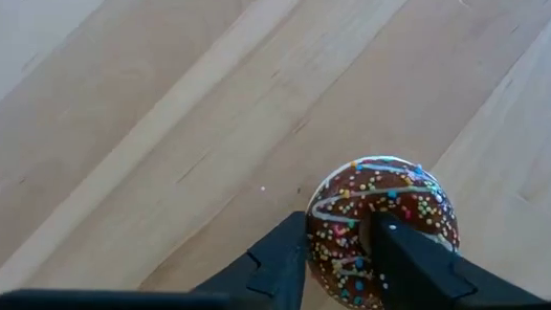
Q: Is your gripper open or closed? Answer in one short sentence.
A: My gripper is open, with a gap between its fingers.
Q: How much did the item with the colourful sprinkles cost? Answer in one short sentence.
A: I can't tell its price from this photo.
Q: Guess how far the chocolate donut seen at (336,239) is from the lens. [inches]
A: About 3.8in from the camera.
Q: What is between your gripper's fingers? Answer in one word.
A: Donut
